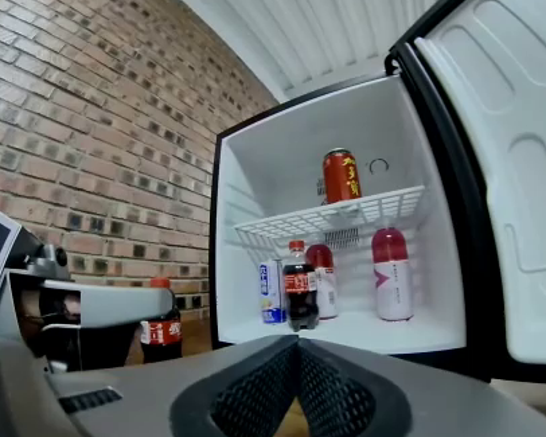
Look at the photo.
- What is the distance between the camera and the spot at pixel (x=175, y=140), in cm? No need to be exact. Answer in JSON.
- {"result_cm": 81}
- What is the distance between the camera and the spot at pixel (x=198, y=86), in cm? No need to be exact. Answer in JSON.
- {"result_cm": 95}
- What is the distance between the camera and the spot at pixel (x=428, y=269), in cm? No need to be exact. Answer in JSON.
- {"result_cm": 28}
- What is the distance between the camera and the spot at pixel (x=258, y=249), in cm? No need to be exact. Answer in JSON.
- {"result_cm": 47}
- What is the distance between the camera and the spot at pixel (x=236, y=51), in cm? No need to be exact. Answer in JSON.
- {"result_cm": 125}
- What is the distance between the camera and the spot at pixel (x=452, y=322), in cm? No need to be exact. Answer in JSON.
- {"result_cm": 18}
